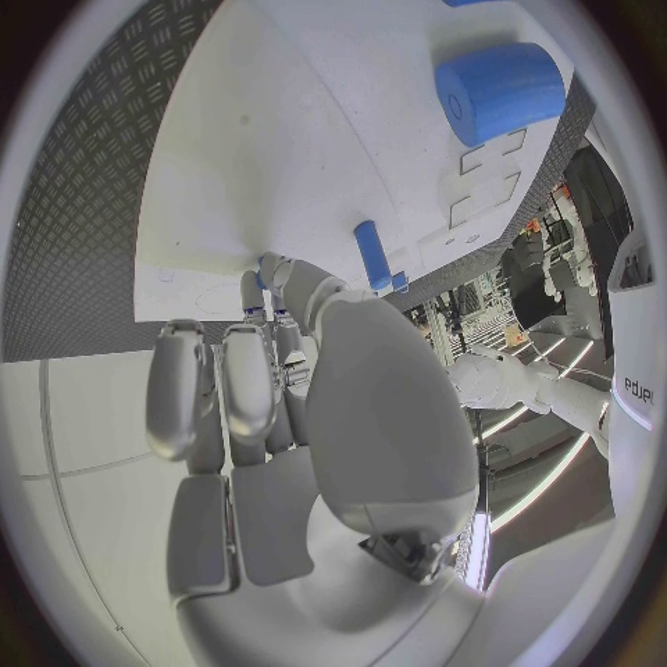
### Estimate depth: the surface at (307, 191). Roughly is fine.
approx. 10 cm

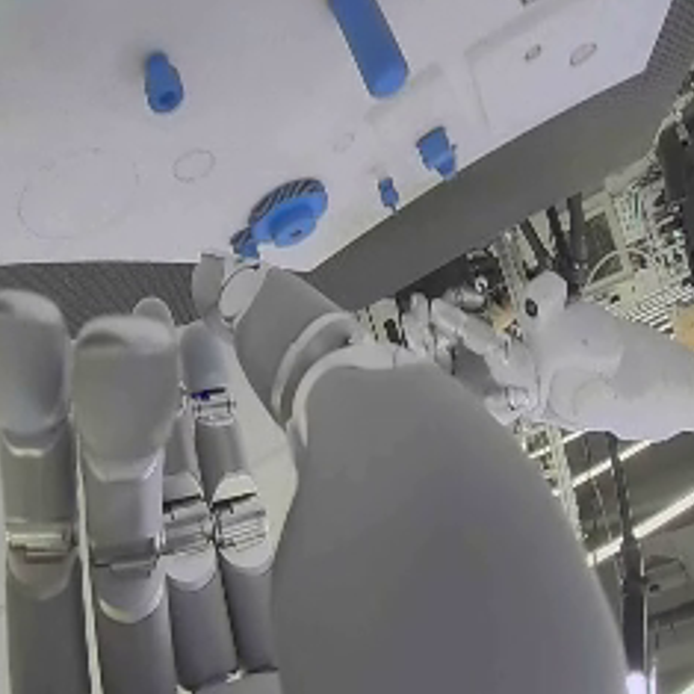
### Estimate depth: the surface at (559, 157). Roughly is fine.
approx. 44 cm

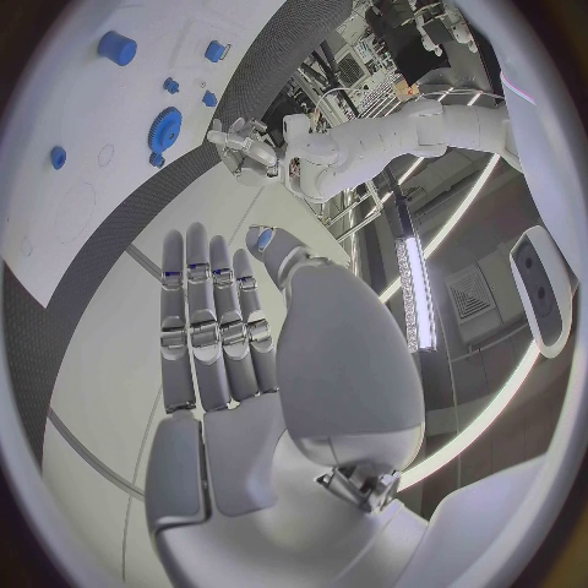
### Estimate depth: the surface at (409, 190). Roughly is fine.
approx. 217 cm

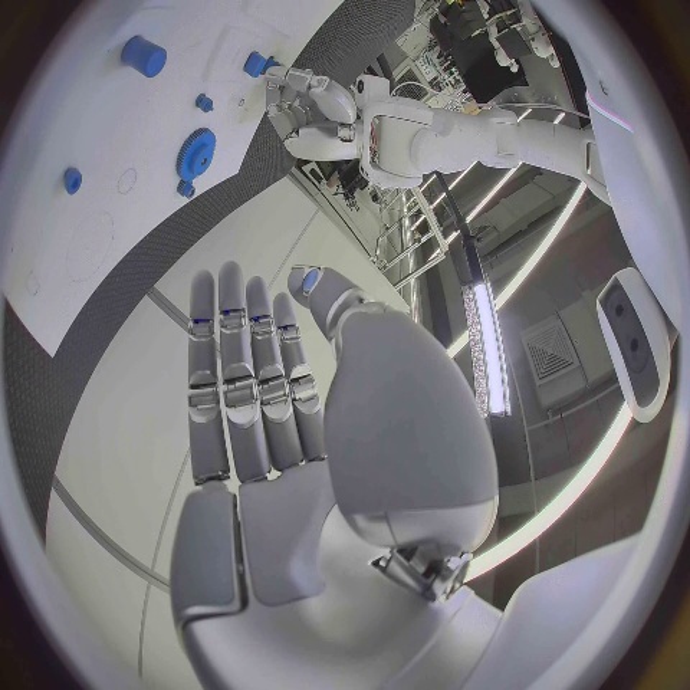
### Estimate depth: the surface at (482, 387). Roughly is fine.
approx. 49 cm

